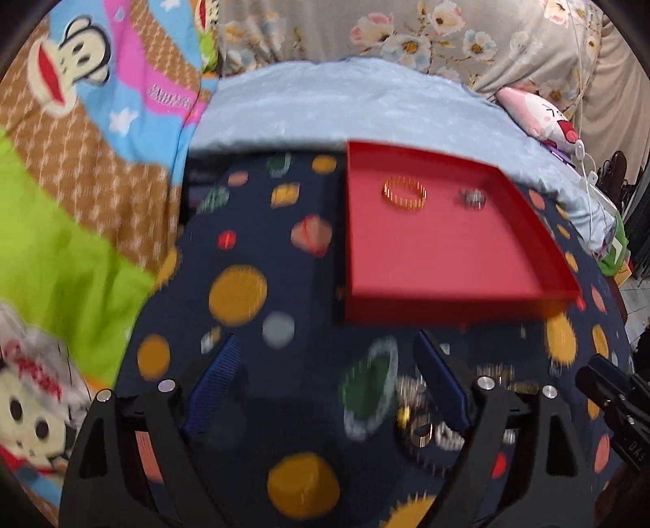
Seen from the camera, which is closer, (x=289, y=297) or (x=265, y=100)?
(x=289, y=297)

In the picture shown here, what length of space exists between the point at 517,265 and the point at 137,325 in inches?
16.08

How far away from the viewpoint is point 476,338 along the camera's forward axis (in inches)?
7.03

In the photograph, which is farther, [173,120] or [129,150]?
[173,120]

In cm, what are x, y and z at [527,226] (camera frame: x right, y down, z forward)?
(25.9, -4.9, 24.0)

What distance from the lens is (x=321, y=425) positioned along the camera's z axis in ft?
0.459

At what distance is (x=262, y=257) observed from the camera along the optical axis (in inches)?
9.08

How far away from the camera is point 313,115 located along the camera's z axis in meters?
0.388

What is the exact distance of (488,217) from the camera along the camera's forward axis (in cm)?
28.8

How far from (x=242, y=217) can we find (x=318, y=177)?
119 mm

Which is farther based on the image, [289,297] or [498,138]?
[498,138]

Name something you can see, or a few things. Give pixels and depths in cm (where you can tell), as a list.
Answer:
- pink plush (540, 117)
- light blue blanket (345, 105): 44.3 cm
- red tray (467, 280): 21.9 cm
- planet cloth (243, 292): 20.5 cm
- gold bangle (404, 193)

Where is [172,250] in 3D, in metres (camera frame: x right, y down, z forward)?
(-0.166, -0.015, 0.236)

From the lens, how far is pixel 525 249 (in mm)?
243

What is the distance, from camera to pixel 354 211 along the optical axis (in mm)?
275

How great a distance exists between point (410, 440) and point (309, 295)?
0.138 m

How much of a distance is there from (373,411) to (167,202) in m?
0.336

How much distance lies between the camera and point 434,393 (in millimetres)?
83
